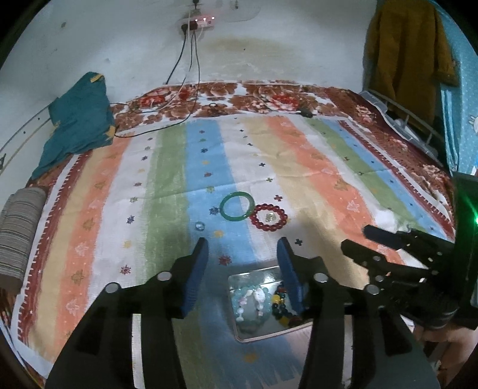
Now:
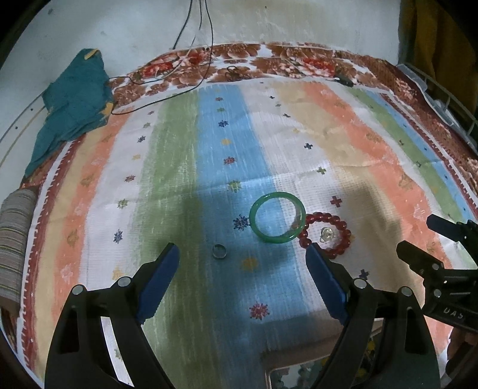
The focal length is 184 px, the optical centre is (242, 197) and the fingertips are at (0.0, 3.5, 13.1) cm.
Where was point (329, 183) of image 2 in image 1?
[274, 187]
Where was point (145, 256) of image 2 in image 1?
[151, 230]
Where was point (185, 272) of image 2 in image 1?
[176, 239]
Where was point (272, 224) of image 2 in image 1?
[234, 211]
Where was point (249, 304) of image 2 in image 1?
[218, 256]
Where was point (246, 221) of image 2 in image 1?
[217, 210]
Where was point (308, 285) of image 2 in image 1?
[257, 246]
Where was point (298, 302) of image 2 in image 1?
[250, 255]
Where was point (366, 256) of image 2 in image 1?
[300, 231]
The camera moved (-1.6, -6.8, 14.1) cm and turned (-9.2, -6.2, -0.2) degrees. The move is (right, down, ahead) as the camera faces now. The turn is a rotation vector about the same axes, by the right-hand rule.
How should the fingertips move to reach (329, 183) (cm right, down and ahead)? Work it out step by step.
Same point in image 1: (274, 187)
Lens distortion: too large to triangulate
Depth ~ 26.5 cm
Right of the camera ~ 13.7 cm
Down from the camera ~ -2.1 cm
From the fingertips = (right, down, depth) - fingertips = (13.7, -2.1, 26.5) - (0.0, 3.5, 13.1) = (13.7, -5.6, 13.4) cm
Would the fingertips close on that exact spot? no
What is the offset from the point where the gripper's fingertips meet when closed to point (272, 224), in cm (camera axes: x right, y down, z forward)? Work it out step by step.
Same point in image 1: (234, 211)
Lens distortion: small
With the camera's turn undone = (234, 211) rotated by (9.2, 6.2, 0.2) degrees = (254, 181)
Parallax in y = 181 - 224 = -43 px
Pixels from centre = 181 - 197 = -16 px
Depth = (focal length * move down - pixels from centre * move ahead) / parallax = (184 * (-6.8) - (-16) * 14.1) / (-43) = (-1251.2 - (-225.6)) / (-43) = -1025.6 / (-43) = 23.9 cm
Right of the camera ~ 4.0 cm
Down from the camera ~ 3.6 cm
From the fingertips = (right, down, depth) - fingertips = (4.0, 3.6, 23.9) - (0.0, 3.5, 13.1) = (4.0, 0.1, 10.8) cm
Would the fingertips close on that exact spot? no
